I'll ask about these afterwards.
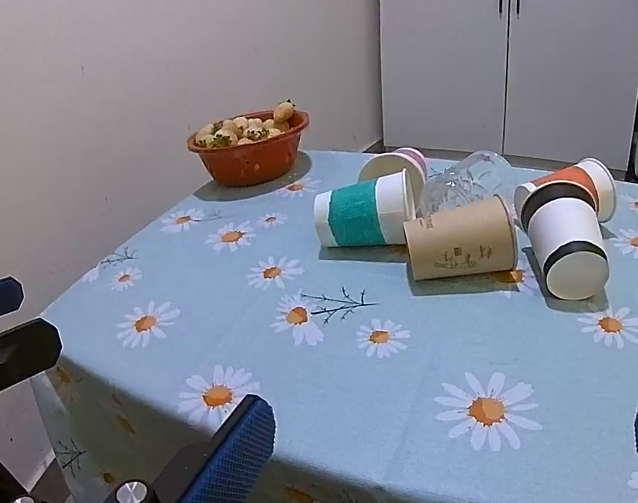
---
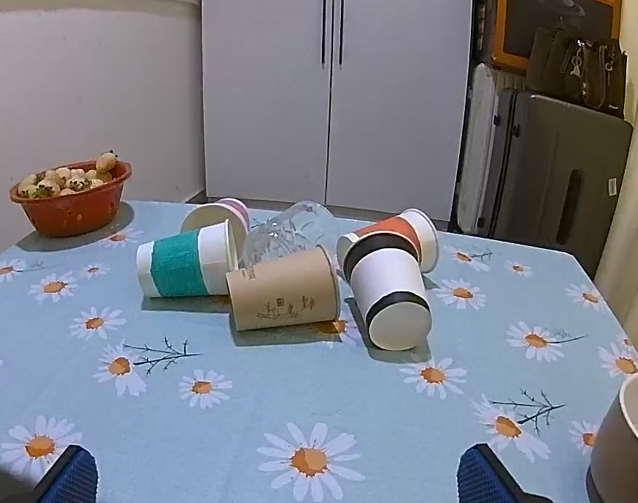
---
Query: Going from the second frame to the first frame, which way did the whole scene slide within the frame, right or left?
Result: right
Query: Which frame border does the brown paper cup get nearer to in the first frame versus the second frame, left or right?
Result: right
